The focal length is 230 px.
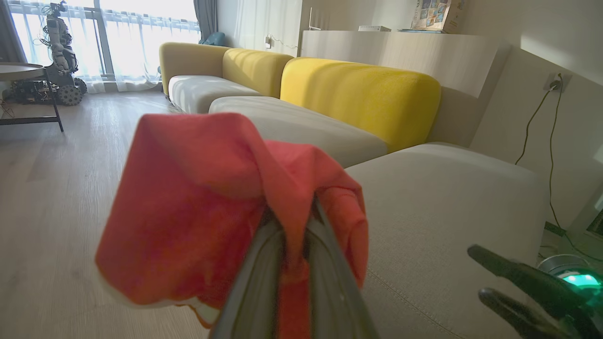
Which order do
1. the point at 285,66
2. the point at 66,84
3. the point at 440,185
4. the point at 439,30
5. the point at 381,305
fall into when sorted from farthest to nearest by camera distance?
the point at 66,84 → the point at 285,66 → the point at 439,30 → the point at 440,185 → the point at 381,305

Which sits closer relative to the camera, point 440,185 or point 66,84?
point 440,185

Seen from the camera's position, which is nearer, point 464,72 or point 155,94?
point 464,72

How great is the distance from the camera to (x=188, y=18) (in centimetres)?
327.2

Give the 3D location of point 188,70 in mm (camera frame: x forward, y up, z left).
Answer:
(2579, 1036, 1245)

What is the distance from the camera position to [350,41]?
168.9 cm

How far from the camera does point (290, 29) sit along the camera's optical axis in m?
2.17

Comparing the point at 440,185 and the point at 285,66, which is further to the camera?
the point at 285,66

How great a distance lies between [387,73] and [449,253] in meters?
1.02

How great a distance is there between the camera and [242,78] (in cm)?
235.1

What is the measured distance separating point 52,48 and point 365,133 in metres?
3.06

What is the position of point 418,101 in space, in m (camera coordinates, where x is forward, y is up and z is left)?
(1.126, 0.300, -0.585)

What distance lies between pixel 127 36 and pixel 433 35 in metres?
3.54

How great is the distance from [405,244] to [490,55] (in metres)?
1.12

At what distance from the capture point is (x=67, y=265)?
2.342ft

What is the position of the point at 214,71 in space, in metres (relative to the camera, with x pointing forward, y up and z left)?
(2.685, 1.063, 0.989)

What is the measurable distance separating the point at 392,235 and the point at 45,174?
65.66 inches

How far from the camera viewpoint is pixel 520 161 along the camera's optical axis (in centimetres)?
116.5

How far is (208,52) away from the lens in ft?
8.53

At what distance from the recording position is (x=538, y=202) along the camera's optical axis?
0.72 metres

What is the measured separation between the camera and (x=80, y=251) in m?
0.77

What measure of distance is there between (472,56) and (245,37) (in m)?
2.52

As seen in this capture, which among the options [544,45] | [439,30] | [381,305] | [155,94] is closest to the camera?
[381,305]
